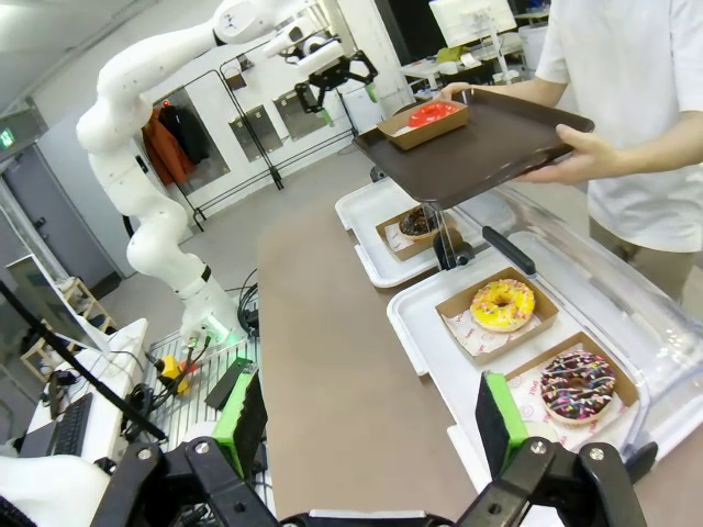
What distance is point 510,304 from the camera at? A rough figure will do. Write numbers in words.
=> five hundred forty millimetres
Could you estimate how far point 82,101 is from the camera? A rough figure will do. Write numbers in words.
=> three thousand one hundred ninety-seven millimetres
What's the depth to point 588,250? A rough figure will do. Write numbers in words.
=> five hundred fifty-one millimetres
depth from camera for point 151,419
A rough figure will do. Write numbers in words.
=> nine hundred twelve millimetres
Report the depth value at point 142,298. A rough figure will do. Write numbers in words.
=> three thousand two hundred ninety millimetres
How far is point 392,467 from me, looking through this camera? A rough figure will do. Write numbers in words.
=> four hundred sixty millimetres
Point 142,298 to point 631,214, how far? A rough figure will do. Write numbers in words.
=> three thousand six hundred thirty-nine millimetres
